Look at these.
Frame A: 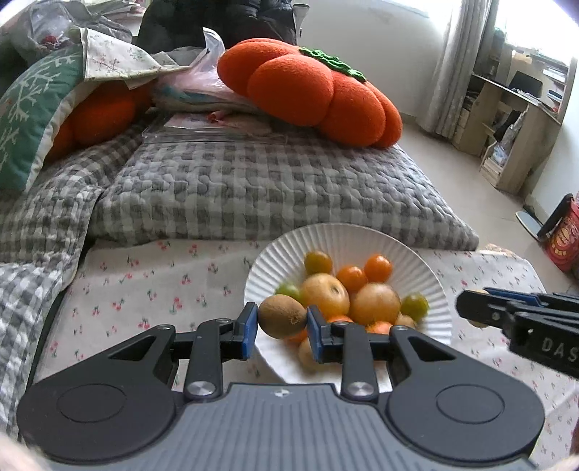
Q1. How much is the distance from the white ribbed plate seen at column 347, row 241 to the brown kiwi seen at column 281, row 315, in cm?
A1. 19.7cm

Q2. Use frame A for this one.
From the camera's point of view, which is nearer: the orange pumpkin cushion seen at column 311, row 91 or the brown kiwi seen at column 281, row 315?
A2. the brown kiwi

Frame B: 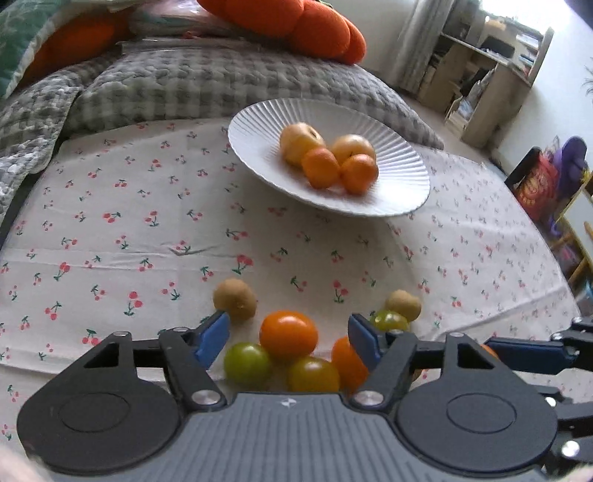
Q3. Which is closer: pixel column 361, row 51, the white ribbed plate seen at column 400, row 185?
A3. the white ribbed plate seen at column 400, row 185

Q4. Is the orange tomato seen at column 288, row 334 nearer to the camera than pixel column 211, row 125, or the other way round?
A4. the orange tomato seen at column 288, row 334

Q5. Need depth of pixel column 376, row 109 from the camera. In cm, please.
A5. 37.2cm

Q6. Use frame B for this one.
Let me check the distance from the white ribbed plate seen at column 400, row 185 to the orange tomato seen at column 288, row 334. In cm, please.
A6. 19.5cm

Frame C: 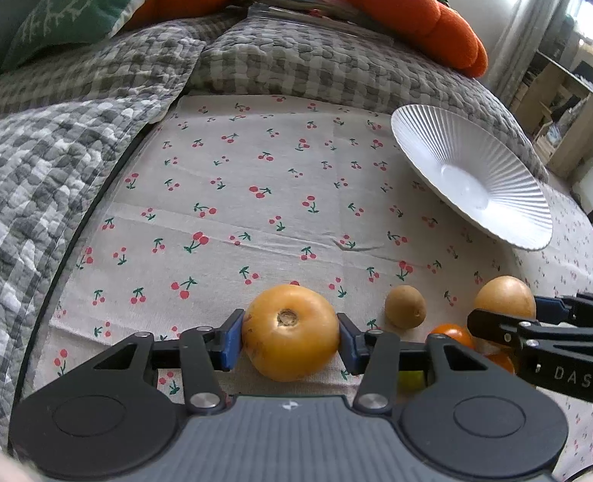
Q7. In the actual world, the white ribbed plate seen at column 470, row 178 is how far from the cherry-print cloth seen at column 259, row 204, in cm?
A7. 24.7cm

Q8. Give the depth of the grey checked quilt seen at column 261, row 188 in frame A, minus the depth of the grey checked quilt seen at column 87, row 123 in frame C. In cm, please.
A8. 15.2cm

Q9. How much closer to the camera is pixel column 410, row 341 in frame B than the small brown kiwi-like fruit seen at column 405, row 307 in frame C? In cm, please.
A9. 7.4cm

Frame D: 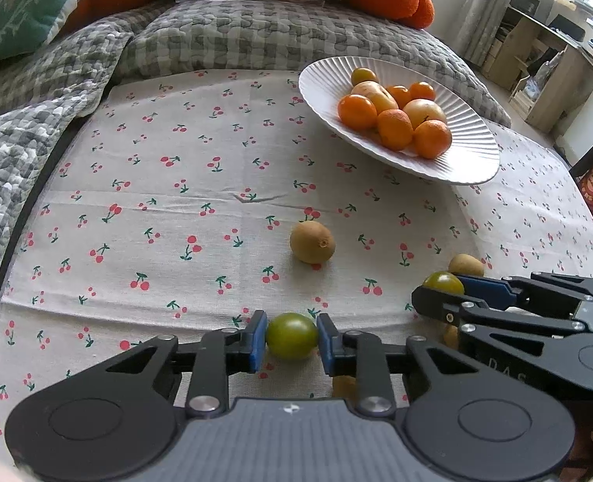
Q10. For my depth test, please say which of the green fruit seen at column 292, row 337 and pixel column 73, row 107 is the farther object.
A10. pixel column 73, row 107

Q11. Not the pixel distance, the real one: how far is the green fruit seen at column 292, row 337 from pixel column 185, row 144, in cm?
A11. 19.5cm

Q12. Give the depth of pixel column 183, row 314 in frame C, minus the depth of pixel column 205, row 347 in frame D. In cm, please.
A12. 7.1cm

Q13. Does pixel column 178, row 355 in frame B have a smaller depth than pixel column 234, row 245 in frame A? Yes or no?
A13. yes

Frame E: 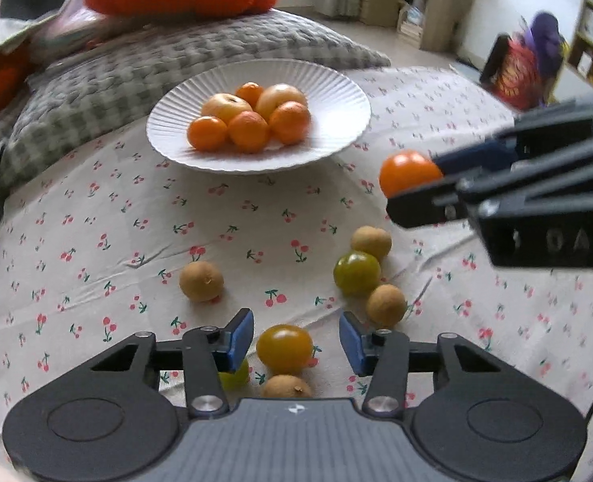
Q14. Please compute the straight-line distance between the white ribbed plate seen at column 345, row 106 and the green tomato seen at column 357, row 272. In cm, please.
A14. 17.8cm

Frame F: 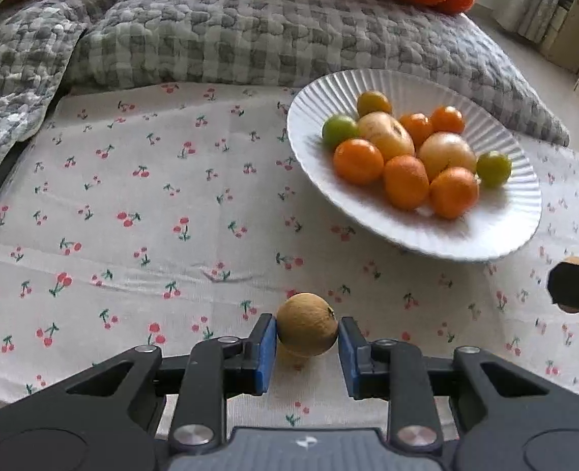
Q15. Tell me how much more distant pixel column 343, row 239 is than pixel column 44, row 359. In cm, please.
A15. 8.0cm

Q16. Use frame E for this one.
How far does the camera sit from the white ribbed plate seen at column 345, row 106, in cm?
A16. 27.3cm

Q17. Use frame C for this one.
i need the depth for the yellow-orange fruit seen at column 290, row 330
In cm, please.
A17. 12.7cm

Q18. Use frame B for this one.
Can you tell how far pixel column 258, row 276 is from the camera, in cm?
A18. 20.4cm

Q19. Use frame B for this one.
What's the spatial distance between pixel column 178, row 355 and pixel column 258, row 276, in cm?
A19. 12.6cm

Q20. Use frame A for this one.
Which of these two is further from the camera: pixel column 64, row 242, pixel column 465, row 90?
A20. pixel column 465, row 90

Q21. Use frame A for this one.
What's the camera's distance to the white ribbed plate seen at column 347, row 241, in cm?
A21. 31.4cm

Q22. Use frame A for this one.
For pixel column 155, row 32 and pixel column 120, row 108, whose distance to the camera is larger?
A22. pixel column 155, row 32

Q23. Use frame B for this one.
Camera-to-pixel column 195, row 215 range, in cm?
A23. 22.7cm

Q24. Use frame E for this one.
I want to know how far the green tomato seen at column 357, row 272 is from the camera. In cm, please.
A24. 18.4cm

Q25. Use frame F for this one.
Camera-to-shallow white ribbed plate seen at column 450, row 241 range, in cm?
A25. 23.5cm

